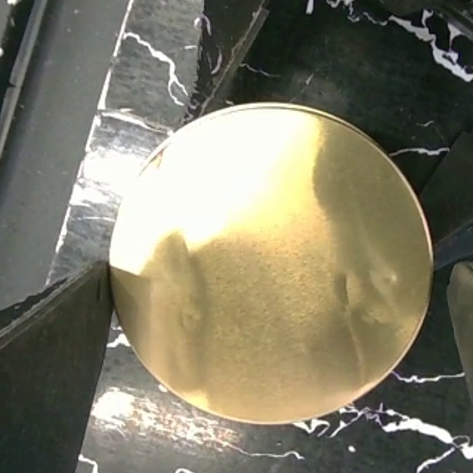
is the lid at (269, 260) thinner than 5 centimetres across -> no
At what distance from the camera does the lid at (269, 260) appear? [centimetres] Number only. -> 14.0
